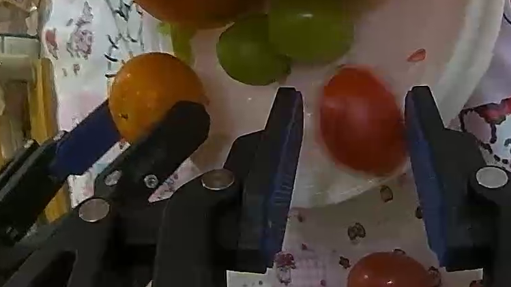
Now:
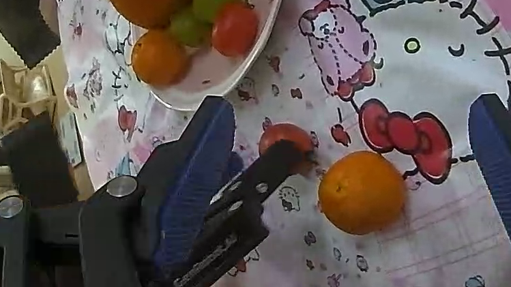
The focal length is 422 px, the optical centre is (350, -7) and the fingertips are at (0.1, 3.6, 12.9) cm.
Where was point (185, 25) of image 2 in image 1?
[243, 51]
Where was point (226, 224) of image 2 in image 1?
out of view
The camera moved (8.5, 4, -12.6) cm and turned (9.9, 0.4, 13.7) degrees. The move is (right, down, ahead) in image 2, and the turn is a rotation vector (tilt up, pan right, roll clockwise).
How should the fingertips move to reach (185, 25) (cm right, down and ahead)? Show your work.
Match in image 1: (243, 51)
Lens distortion: small
With the camera's turn undone = (243, 51) rotated by (-9.9, -0.4, -13.7) degrees = (262, 153)
Shift in y = 153 - 25 = 128 px
Pixels from centre = 153 - (-7) = 160 px
Depth = (focal length · move down - pixels from centre · move ahead) / shift = (422 · 4 - 160 · (-12.6)) / 128 = (1688 - (-2016)) / 128 = 3704 / 128 = 28.9 cm
Right of the camera ≈ -12.0 cm
Down from the camera ≈ 2.3 cm
Offset = (right, down, depth) - fingertips = (-12.0, 2.3, 28.9) - (0.1, 3.6, 12.9) = (-12.1, -1.3, 16.0) cm
Between the fingers? no
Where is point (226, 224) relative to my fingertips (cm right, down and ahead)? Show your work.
Match in image 1: out of view, so can't triangulate
Depth by eye ≈ 15.4 cm
Right of the camera ≈ -5.3 cm
Down from the camera ≈ 9.8 cm
Offset = (right, down, depth) - fingertips = (-5.3, 9.8, 15.4) - (0.1, 3.6, 12.9) = (-5.4, 6.2, 2.5) cm
Between the fingers? no
